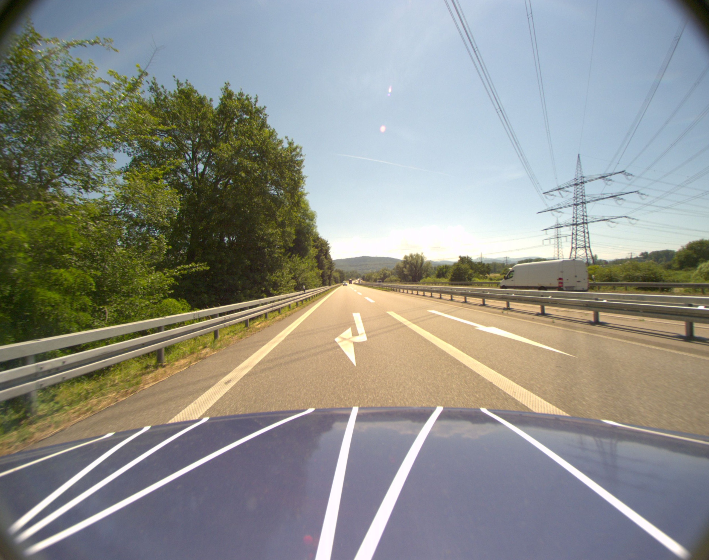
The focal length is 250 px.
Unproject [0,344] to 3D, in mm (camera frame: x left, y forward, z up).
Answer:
(4841, 3388, -839)

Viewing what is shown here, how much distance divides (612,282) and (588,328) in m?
10.1

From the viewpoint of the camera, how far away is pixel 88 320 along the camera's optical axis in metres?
5.67

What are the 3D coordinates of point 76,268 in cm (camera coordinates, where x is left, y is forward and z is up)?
(708, 630, 36)

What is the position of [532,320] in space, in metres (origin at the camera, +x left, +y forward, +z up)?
(-6.45, 9.06, -1.37)

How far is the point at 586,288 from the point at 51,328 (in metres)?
21.7

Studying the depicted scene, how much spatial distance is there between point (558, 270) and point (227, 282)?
21.8 metres

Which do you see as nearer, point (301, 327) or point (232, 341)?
point (232, 341)

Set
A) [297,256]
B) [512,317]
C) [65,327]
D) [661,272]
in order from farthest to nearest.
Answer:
[661,272]
[297,256]
[512,317]
[65,327]

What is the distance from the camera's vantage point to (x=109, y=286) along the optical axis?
686cm

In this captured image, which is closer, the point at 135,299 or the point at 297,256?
the point at 135,299

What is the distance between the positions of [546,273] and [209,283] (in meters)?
22.0

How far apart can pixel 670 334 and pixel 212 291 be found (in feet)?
58.5

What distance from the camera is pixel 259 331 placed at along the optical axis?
8584 millimetres

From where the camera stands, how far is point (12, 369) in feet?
9.44

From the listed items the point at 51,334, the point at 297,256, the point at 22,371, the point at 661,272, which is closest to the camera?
the point at 22,371

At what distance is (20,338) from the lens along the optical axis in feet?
13.8

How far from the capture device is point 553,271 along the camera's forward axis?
17.0 metres

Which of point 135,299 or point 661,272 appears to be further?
point 661,272

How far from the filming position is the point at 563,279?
1614 centimetres

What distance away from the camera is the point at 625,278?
14195 mm

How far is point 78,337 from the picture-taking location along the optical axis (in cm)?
547

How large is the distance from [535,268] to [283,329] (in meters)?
18.9
